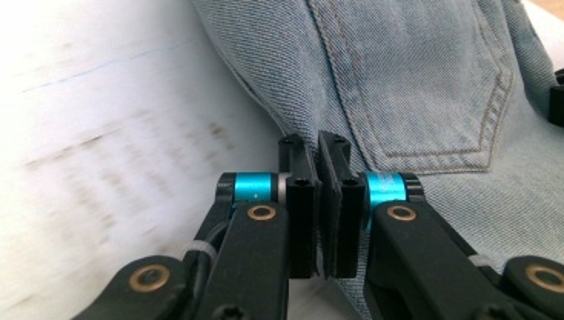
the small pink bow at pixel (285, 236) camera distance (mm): Not visible
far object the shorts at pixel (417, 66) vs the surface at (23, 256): shorts at pixel (417, 66)
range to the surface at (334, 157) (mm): 91
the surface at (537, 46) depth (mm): 192
